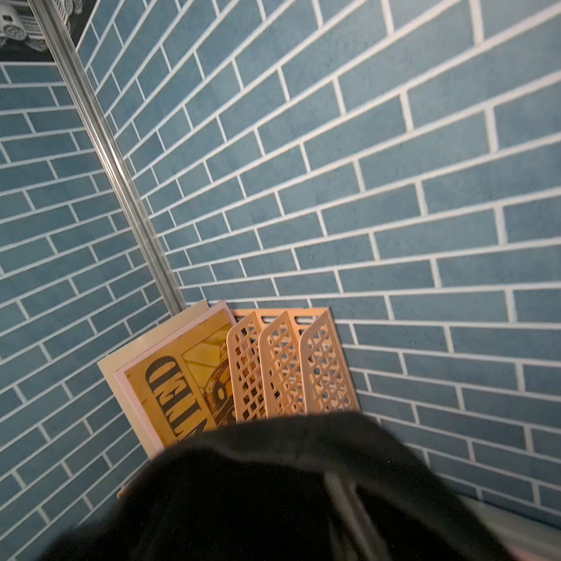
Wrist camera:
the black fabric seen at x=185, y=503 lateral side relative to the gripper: left
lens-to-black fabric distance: 8.3 cm
